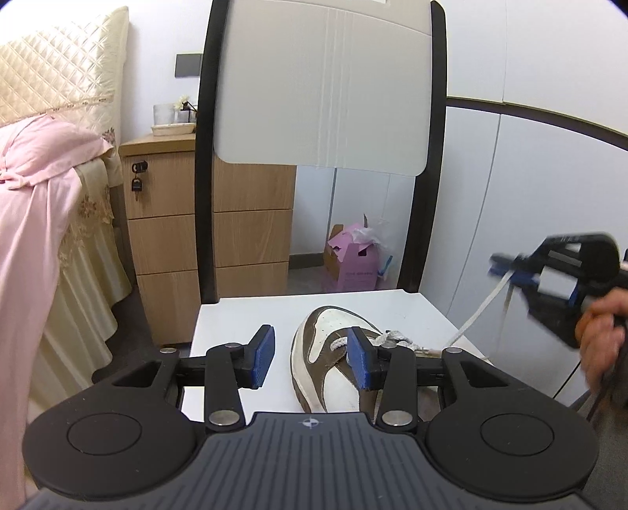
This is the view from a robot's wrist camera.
Looking at the chair near (236, 314) and the pink box near (353, 263), the one further back is the pink box.
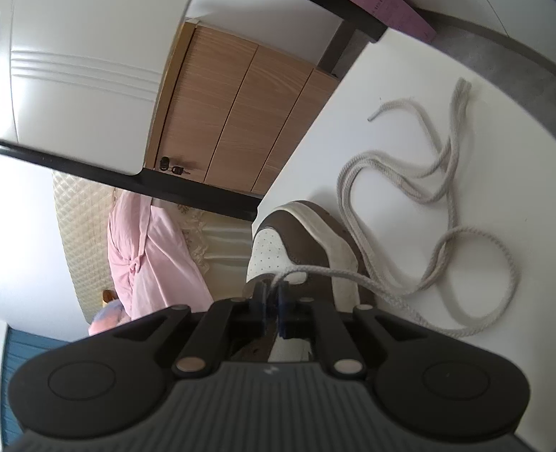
Looking at the spot at pixel (370, 96) and the worktop near (401, 134), the one further back is the spot at pixel (370, 96).
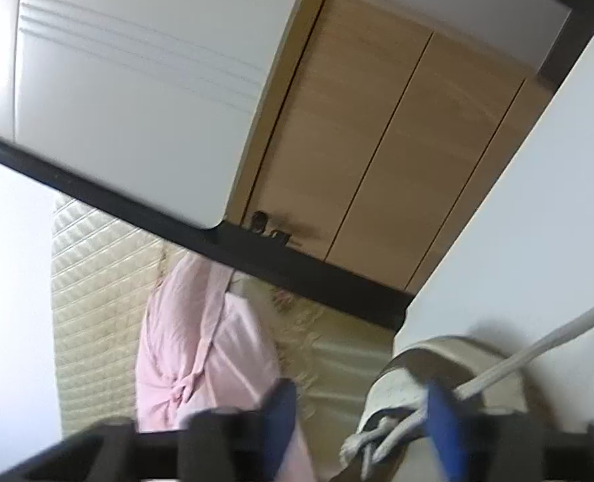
Looking at the spot at pixel (298, 221) and the spot at pixel (449, 53), the one further back is the spot at pixel (298, 221).
